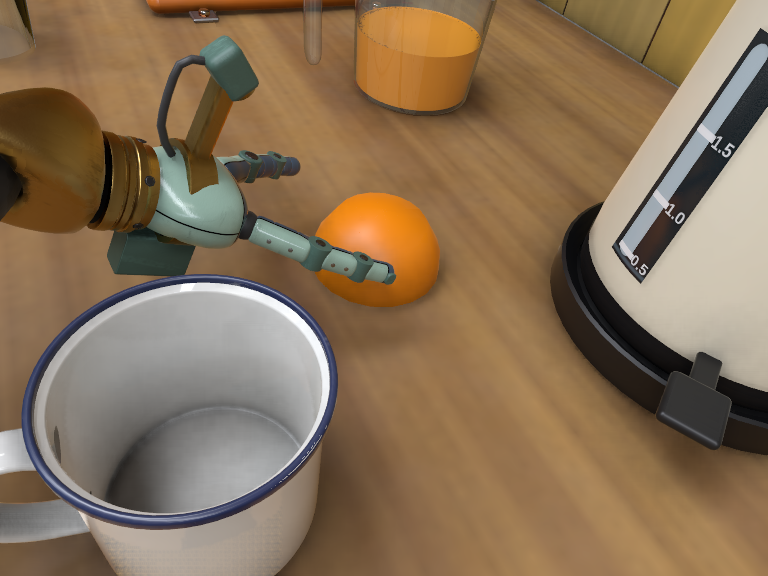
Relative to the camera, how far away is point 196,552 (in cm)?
16.1

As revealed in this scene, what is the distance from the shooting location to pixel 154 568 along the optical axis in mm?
169

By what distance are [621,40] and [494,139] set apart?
0.946 feet

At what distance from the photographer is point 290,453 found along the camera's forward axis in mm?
239

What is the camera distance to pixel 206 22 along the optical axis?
21.45 inches

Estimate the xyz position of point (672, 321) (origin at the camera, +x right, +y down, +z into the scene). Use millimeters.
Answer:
(133, 15, 263)

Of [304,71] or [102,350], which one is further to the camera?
[304,71]

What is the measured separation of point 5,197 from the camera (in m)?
0.182

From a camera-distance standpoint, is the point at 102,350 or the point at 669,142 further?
the point at 669,142

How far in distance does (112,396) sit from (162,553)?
6.8 cm

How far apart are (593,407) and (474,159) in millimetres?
220

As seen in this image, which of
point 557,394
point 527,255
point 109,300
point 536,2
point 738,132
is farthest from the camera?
point 536,2

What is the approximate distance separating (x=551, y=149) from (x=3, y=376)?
1.296ft

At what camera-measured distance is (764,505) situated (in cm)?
25.3

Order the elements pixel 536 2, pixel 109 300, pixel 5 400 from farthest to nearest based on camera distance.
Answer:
1. pixel 536 2
2. pixel 5 400
3. pixel 109 300

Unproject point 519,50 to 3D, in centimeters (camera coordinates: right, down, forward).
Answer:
(14.2, -24.9, 59.6)

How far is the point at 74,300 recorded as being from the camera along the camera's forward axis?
0.286 meters

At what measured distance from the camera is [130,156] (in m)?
0.210

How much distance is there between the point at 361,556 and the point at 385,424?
59 millimetres

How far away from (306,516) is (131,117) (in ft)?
1.091

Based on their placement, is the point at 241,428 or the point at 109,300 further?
the point at 241,428

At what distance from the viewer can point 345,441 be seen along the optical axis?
0.249 metres

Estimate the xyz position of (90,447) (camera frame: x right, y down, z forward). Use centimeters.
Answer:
(-10.3, 5.6, 19.9)
